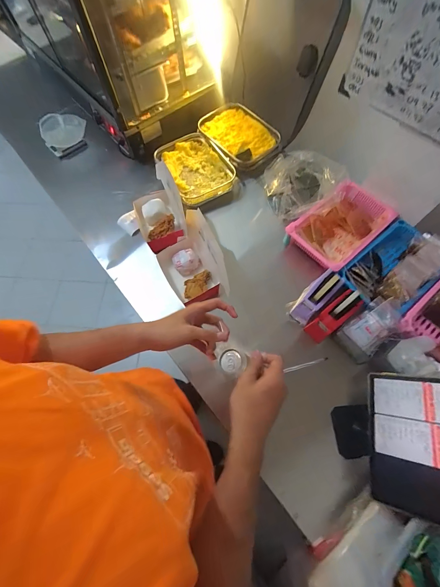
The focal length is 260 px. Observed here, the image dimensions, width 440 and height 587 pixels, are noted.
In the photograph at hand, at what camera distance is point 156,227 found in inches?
32.64

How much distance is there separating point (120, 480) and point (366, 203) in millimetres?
942

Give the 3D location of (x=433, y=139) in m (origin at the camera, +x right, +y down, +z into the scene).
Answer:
(0.525, -0.378, 0.642)

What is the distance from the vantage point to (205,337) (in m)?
0.40

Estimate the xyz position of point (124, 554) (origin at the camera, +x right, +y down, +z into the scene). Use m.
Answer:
(-0.067, 0.182, 0.183)

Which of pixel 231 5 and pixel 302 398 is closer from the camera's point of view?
pixel 302 398

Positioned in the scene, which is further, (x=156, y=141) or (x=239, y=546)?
(x=156, y=141)

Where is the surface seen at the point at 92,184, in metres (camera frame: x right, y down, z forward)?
(-0.589, -0.505, 1.213)

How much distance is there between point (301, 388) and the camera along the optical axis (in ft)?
2.72

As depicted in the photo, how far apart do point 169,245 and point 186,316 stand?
0.42 m

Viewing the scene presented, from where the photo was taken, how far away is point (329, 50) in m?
0.79

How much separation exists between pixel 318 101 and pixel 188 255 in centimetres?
71.7

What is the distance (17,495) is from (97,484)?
0.06 m

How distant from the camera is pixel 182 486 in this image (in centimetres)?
29.2

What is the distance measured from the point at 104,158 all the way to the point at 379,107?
37.08 inches

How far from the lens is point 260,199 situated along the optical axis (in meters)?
1.04

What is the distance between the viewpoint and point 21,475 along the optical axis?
0.582 feet

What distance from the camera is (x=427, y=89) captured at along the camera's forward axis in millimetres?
601

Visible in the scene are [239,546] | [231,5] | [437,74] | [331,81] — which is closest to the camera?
[239,546]

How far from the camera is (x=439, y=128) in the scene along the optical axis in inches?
24.55

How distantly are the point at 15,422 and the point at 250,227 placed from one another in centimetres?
100.4

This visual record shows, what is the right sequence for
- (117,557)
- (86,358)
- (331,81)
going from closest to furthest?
(117,557)
(86,358)
(331,81)
